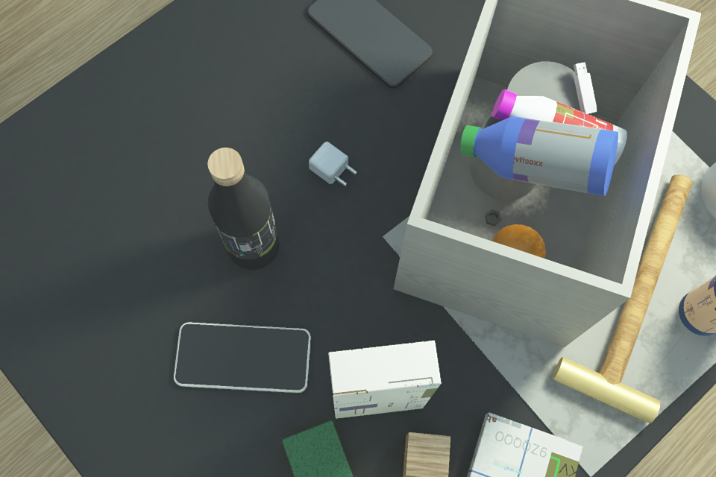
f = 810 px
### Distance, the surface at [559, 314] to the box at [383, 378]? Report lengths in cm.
20.4 cm

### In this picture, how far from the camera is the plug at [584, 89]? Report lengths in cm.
84.2 cm

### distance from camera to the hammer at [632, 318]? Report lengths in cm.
88.3 cm

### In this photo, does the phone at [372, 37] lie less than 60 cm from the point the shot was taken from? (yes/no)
No

